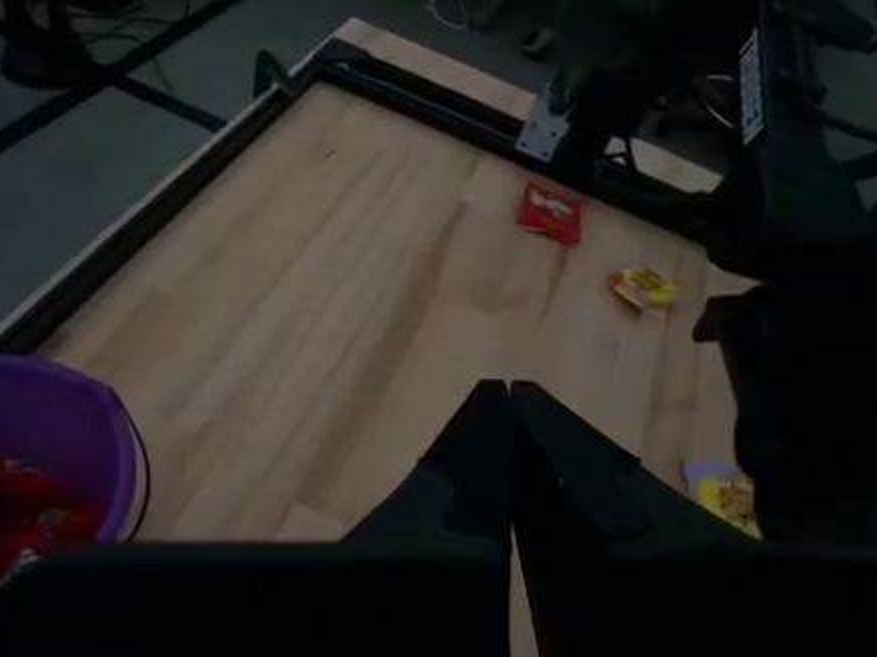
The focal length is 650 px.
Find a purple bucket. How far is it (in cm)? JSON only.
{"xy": [43, 413], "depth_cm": 40.1}
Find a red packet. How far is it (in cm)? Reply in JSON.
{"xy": [545, 209], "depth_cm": 81.5}
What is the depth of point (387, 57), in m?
0.943
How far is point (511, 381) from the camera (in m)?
0.642
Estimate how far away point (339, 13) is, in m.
2.633
